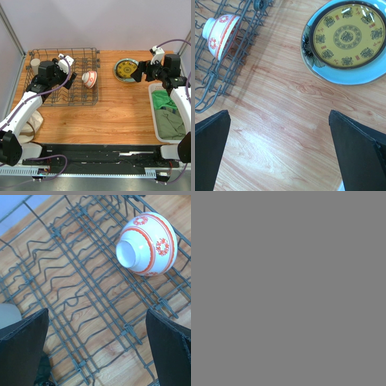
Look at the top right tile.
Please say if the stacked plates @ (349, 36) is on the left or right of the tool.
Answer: right
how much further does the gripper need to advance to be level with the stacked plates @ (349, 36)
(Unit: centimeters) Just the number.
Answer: 23.9
